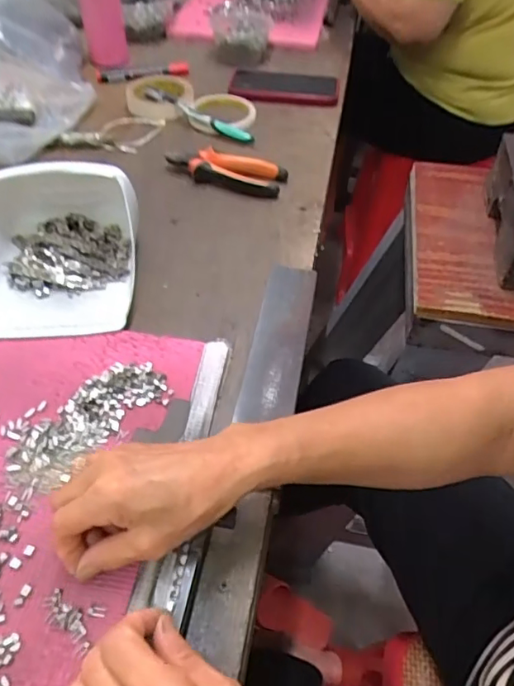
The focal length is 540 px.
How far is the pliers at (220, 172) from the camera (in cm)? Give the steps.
Edges: (167, 154), (285, 183)
Actual size parallel to the image plane ~ 15.4 cm
Size in pixels = sqrt((285 - 167)**2 + (183 - 154)**2) = 122 px
Depth = focal length * actual size / size in pixels = 540 * 15.4 / 122 = 68.2 cm
